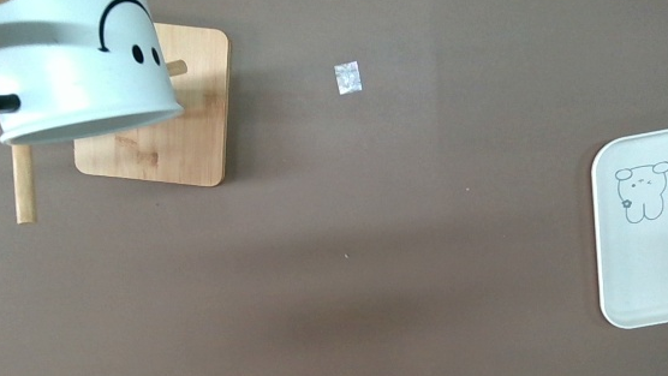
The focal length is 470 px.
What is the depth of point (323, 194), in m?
0.514
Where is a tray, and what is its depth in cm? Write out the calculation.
Location: (658, 181)
Opposite edges: (658, 132), (658, 323)
Apparent span = 323 − 132 = 191 px
Real span ≈ 21.7 cm
Depth = focal length × real span / apparent span = 470 × 21.7 / 191 = 53.4 cm
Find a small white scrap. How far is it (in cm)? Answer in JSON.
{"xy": [349, 79], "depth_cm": 48.8}
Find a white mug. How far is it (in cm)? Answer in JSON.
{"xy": [69, 55], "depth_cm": 21.6}
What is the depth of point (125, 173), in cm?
50.2
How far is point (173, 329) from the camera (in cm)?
54.9
